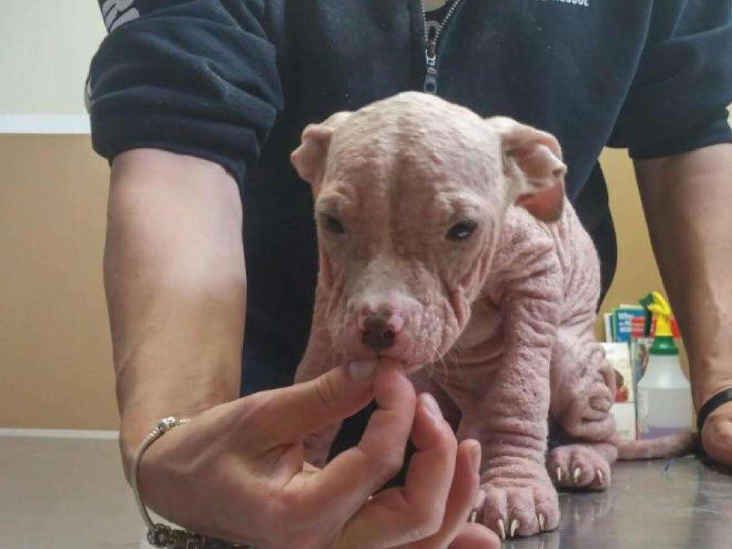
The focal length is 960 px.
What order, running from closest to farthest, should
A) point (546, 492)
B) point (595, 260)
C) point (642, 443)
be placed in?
point (546, 492)
point (595, 260)
point (642, 443)

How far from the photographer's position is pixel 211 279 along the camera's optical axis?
35.7 inches

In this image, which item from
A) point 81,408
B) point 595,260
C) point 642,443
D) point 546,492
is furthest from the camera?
point 81,408

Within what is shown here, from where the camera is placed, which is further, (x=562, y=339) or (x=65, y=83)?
(x=65, y=83)

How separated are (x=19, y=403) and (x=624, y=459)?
2.09 m

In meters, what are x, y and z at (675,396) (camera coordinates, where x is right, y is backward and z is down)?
(0.73, -2.20, 0.29)

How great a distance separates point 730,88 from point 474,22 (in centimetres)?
46

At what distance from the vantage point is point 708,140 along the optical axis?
4.65ft

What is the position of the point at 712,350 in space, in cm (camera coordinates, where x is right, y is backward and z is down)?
(51, -137, 11)

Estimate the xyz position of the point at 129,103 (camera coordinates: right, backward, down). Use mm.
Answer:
(-228, -948, -165)

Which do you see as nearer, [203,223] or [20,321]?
[203,223]

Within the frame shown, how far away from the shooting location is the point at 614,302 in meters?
2.72

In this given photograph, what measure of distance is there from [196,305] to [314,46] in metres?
0.37

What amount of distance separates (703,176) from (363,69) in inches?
24.3

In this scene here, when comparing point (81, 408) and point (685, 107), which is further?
point (81, 408)

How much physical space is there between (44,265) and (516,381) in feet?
7.65

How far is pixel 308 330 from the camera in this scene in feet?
3.86

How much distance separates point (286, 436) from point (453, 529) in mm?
133

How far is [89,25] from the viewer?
301 centimetres

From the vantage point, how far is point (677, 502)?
3.49 feet

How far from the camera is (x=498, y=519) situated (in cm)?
84

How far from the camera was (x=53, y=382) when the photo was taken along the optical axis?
293 cm

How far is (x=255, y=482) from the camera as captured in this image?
0.64 meters
